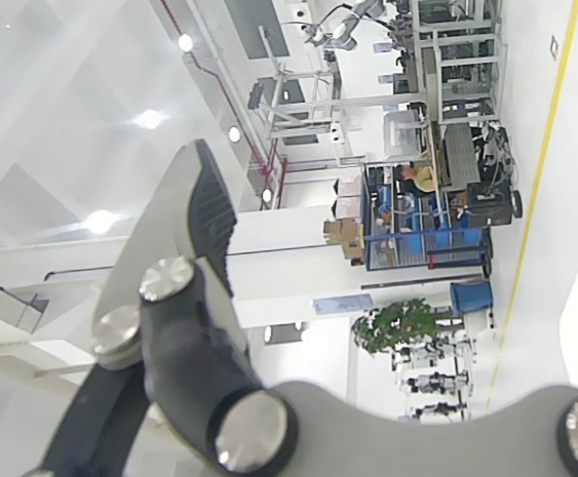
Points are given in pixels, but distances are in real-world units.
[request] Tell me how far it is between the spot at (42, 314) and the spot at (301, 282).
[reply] I'd say 2.70 m.
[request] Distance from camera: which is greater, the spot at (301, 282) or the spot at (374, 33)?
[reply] It would be the spot at (301, 282).
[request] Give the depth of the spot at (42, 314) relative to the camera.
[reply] About 6.40 m from the camera.
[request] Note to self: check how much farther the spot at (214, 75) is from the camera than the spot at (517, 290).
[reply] 3.35 m.
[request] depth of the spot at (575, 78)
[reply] Somewhere near 2.05 m.
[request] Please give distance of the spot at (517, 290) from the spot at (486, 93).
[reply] About 1.92 m apart.
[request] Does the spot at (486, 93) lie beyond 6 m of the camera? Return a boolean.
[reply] false
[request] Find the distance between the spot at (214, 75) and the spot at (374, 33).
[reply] About 3.88 m apart.
